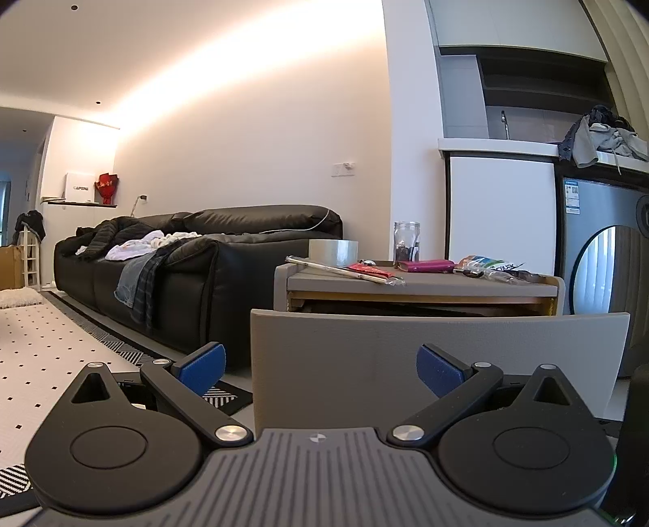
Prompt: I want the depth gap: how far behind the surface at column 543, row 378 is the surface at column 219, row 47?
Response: 2.23 m.

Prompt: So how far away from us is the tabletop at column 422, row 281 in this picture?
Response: 0.40 m.

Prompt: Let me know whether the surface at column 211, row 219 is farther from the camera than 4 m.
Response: No.

